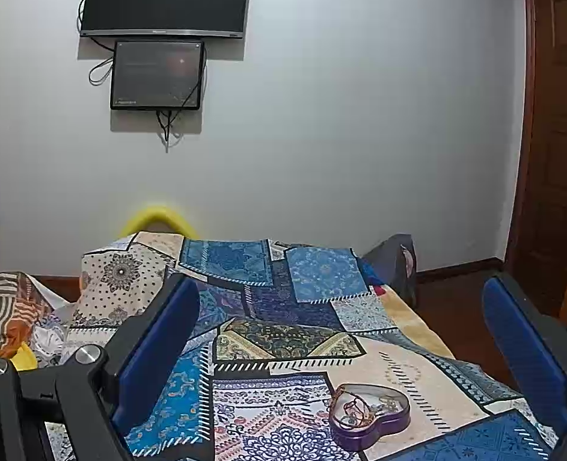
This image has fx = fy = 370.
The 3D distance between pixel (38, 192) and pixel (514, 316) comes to 182.6 cm.
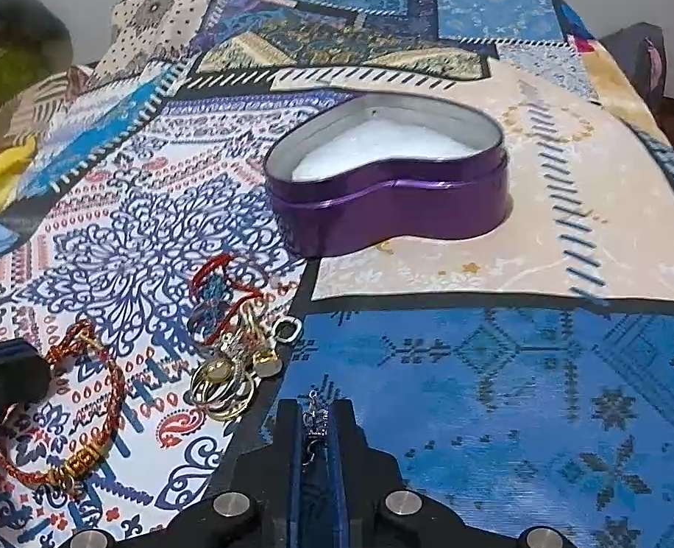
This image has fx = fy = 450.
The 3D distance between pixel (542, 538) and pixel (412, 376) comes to 7.2 cm.
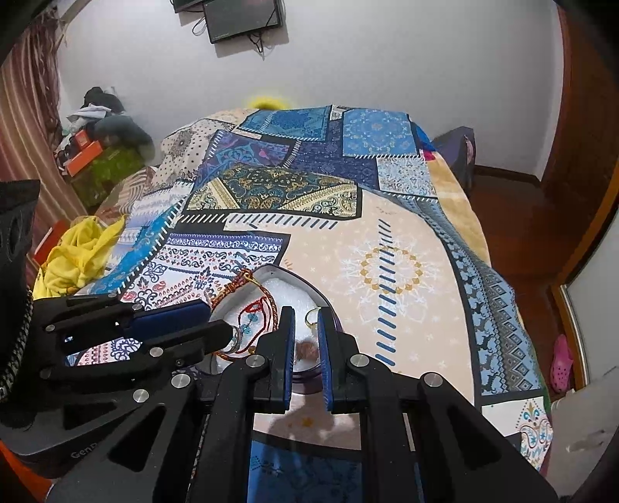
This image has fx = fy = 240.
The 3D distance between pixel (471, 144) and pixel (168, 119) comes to 185.8 cm.
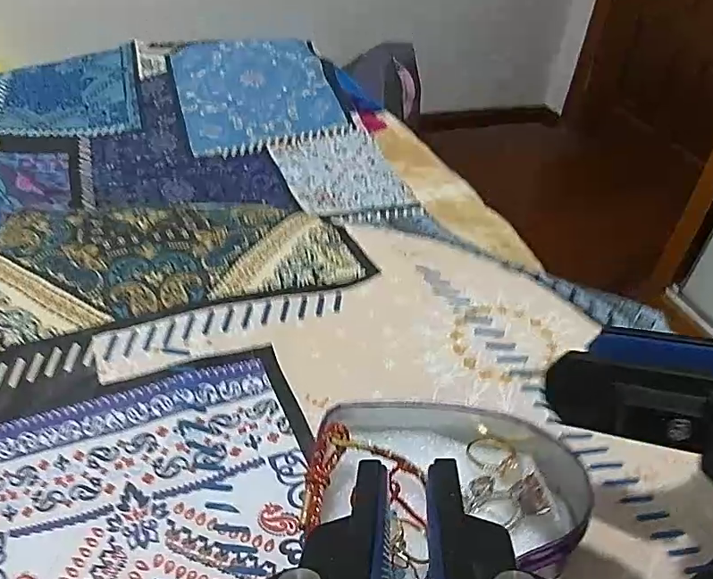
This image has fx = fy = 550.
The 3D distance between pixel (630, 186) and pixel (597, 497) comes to 193.4 cm.
